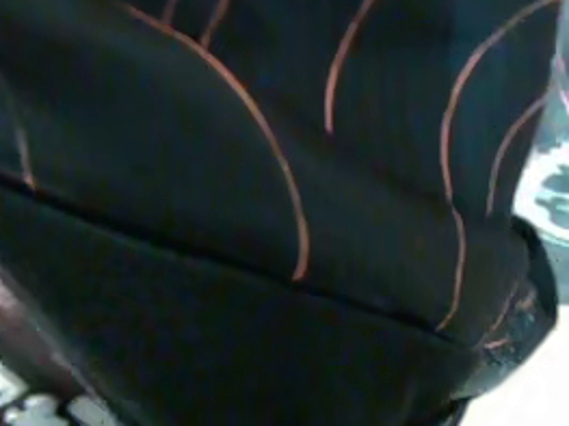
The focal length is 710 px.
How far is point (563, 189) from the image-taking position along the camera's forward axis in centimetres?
18.0

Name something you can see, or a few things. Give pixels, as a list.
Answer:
- jersey (262,137)

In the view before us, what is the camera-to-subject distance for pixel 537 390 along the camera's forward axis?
0.248m

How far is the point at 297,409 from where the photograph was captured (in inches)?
2.88

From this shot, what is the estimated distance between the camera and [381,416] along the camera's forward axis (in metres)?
0.077
